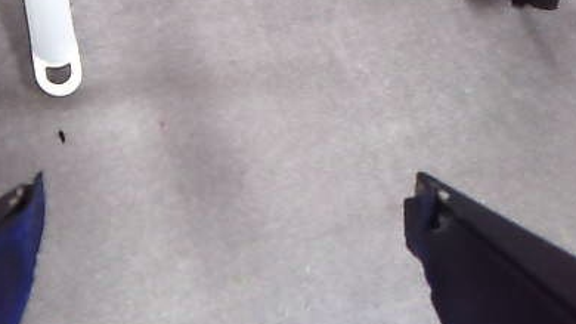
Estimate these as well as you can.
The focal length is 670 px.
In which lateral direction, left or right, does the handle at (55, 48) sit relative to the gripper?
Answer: left
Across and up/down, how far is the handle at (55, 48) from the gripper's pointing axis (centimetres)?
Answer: left: 7.5, down: 2.3
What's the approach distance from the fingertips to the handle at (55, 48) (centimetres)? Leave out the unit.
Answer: 16.6
